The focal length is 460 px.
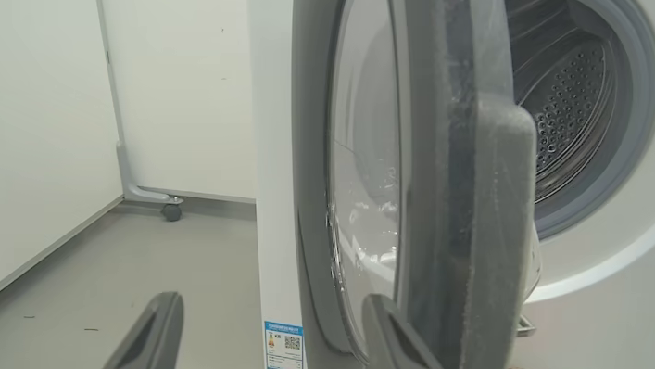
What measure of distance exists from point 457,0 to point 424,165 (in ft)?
0.156

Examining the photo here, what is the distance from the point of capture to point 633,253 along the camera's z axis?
1.791 feet

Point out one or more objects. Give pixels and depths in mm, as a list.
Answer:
- drum [559,94]: 529 mm
- blue sticker [283,348]: 701 mm

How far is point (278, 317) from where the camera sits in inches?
26.89

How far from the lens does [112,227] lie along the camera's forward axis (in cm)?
127.7

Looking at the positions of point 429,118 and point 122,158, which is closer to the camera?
point 429,118

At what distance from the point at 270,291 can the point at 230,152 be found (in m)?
0.600

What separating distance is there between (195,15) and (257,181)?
0.634 meters

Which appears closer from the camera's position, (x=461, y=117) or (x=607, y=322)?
(x=461, y=117)

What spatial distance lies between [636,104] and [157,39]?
0.985m

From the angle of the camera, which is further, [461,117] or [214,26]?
[214,26]

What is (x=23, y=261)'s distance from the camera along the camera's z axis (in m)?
0.935

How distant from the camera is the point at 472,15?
13.8 centimetres

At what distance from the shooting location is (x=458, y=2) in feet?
0.451

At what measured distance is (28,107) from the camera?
2.995 ft

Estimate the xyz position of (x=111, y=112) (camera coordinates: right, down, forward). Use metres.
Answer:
(-0.575, -0.192, 1.187)

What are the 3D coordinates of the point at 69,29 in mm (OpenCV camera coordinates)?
(-581, -351, 1002)

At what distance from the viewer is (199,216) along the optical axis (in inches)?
53.30
